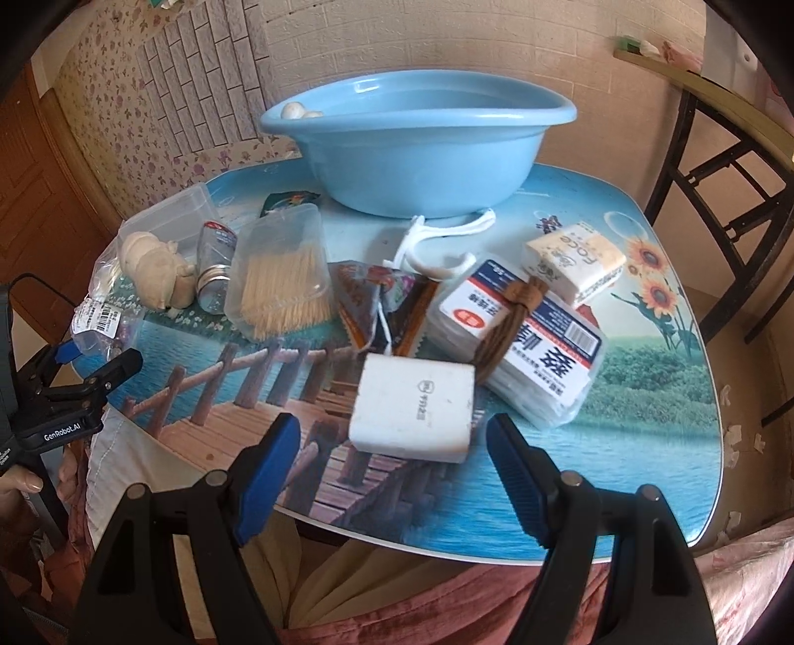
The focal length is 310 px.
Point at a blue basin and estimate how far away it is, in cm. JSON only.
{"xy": [415, 142], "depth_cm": 14.2}
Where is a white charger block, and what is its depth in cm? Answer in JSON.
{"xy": [412, 411], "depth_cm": 11.0}
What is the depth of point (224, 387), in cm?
15.3
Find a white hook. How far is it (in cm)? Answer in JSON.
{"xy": [417, 231], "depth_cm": 18.7}
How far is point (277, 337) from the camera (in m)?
0.17
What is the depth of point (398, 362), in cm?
12.0
